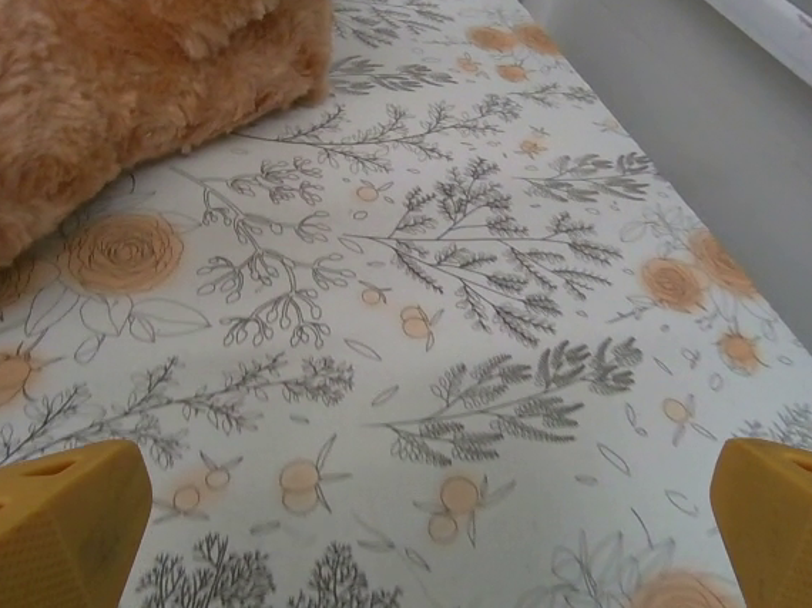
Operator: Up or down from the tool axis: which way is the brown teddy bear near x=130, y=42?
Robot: To aim directly at the brown teddy bear near x=130, y=42, the end effector must shift, in its own frame, up.
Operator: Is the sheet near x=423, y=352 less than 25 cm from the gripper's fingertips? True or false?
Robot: true
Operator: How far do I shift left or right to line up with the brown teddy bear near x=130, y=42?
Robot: For the brown teddy bear near x=130, y=42: 91 mm left.
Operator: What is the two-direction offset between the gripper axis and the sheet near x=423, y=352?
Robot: The alignment correction needed for the sheet near x=423, y=352 in the gripper frame is 2 mm left and 43 mm down.
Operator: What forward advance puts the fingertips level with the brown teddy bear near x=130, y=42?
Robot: 113 mm along the approach axis.
